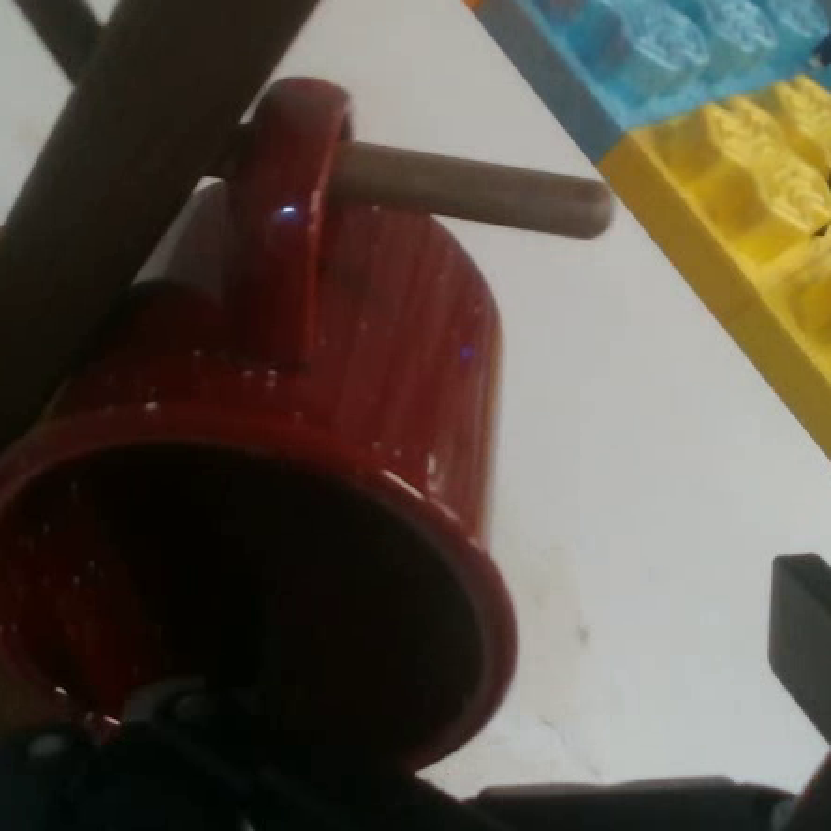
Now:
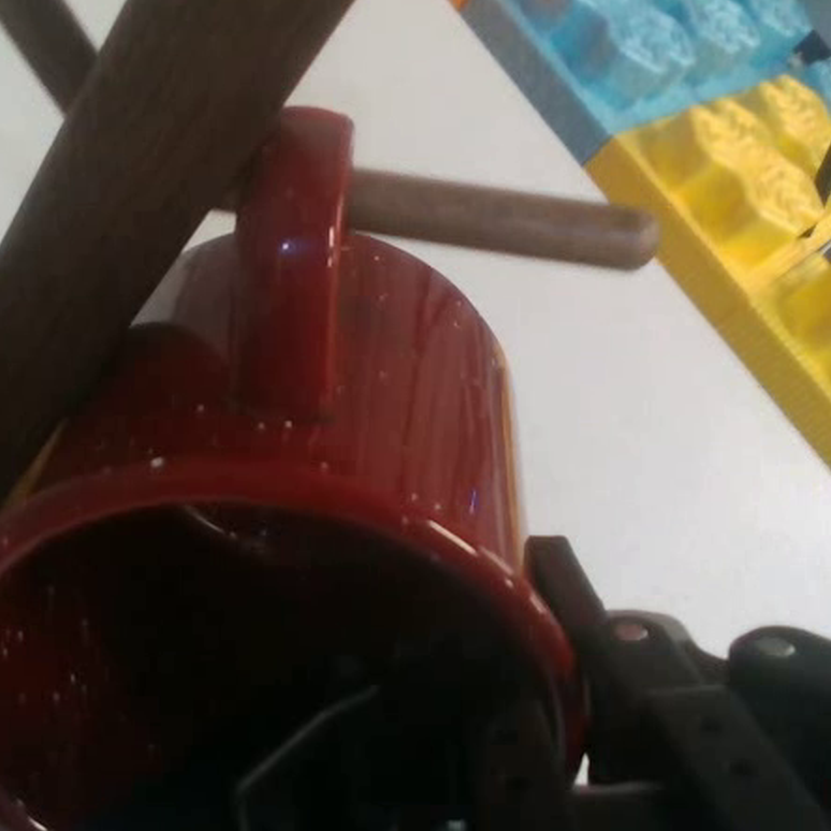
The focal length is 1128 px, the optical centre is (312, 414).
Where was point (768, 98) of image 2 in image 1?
[783, 97]
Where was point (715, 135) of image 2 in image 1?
[728, 133]
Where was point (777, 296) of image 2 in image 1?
[789, 293]
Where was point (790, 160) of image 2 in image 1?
[804, 158]
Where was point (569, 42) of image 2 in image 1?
[584, 39]
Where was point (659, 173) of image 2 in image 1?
[672, 169]
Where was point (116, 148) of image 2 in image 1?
[119, 116]
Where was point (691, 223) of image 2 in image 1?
[703, 219]
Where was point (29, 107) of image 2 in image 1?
[50, 88]
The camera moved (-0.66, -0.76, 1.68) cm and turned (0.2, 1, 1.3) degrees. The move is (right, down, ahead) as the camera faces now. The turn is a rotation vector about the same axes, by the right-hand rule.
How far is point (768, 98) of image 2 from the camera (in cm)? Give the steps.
Same point in image 1: (783, 97)
Lens distortion: small
Without the rotation = (783, 97) rotated by (-0.2, -1, -1.3) degrees = (752, 93)
Shift in x = 752 - 768 = -16 px
Pixels from centre = 752 - 312 = 440 px
Depth = (focal length * move right - pixels from centre * move ahead) / shift = (1128 * (-0.66) - 440 * 1.68) / (-16) = (-744.48 - 739.2) / (-16) = -1483.68 / (-16) = 92.7 cm
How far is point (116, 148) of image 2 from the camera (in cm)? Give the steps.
Same point in image 1: (119, 116)
Lens distortion: small
Without the rotation = (119, 116) rotated by (-0.2, -1, -1.3) degrees = (92, 124)
Shift in x = 92 - 116 = -24 px
Pixels from centre = 92 - 312 = -220 px
Depth = (focal length * move right - pixels from centre * move ahead) / shift = (1128 * (-0.66) - (-220) * 1.68) / (-24) = (-744.48 - (-369.6)) / (-24) = -374.88 / (-24) = 15.6 cm
